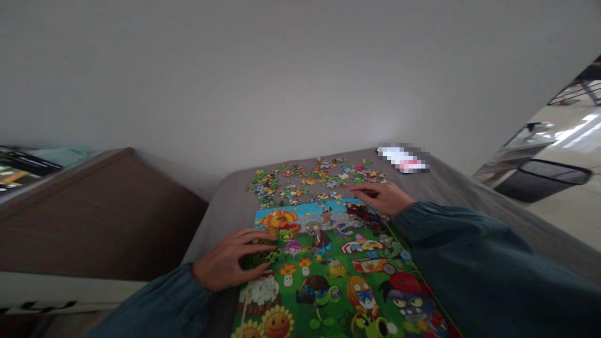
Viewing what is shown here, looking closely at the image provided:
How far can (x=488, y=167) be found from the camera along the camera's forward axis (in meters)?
1.141

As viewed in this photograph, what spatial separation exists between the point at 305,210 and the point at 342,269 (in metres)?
0.160

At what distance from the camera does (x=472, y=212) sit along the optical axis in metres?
0.238

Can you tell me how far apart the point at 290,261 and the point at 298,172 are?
0.306 meters

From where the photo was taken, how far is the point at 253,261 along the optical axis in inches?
11.15

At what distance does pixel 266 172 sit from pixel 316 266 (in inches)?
14.50

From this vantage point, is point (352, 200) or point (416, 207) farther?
point (352, 200)

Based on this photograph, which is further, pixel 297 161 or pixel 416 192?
pixel 297 161

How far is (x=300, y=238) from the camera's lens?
31.0 cm

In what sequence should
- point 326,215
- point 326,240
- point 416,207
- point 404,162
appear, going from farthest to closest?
point 404,162, point 326,215, point 326,240, point 416,207

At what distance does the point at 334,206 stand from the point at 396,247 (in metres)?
0.151

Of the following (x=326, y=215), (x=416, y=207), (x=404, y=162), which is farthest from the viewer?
(x=404, y=162)

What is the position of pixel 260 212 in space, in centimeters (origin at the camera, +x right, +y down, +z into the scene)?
(-11.2, 14.5, 38.1)

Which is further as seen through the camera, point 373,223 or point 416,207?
point 373,223

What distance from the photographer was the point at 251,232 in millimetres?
286

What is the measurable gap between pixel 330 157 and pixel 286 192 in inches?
9.28

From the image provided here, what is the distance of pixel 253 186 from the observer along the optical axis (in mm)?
465

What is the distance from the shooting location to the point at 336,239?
0.979ft

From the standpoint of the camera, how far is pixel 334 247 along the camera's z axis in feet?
0.935

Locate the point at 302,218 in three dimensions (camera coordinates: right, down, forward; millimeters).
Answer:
(-5, 151, 351)

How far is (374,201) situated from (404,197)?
53mm

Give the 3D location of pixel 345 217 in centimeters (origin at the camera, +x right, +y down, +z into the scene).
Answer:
(9.1, 14.2, 33.8)

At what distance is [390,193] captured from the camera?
27.2 cm
